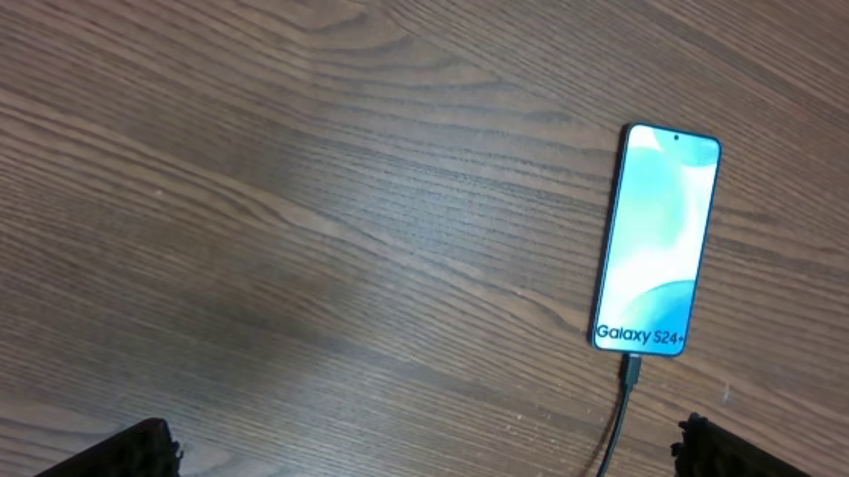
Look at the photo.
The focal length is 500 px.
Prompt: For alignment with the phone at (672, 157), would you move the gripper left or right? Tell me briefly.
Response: Right, judging by the image.

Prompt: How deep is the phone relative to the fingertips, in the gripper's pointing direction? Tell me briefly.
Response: Roughly 26.8 centimeters.

